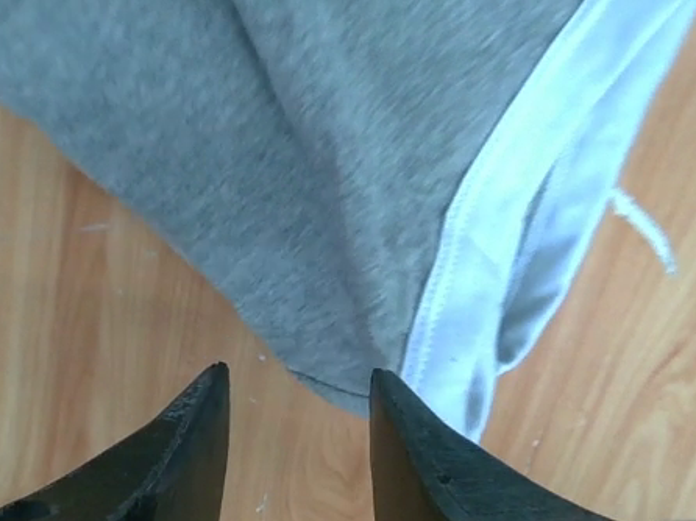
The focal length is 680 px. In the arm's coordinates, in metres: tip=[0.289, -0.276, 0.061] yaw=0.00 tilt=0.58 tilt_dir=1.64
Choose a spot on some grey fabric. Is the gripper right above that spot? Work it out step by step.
Grey fabric: pixel (267, 70)
Where the gripper would land: (305, 325)
Offset right in the image ~ -0.010 m
Offset up in the image ~ 0.066 m
Image right, in the arm's axes = (cos(yaw), sin(yaw)) = (cos(0.00), sin(0.00)) = (1.000, 0.000)
Image up, in the arm's axes = (-sin(yaw), cos(yaw)) = (0.000, 1.000)
Move = offset right * image right + offset up * image up = -0.010 * (1.000, 0.000) + 0.066 * (0.000, 1.000) = (-0.010, 0.066) m
New position = tip + move = (0.289, -0.276) + (-0.010, 0.066) = (0.279, -0.210) m
Length of the move = sqrt((-0.010)**2 + 0.066**2) = 0.067 m
Lined up (within 0.02 m)? 0.067 >= 0.02, so no
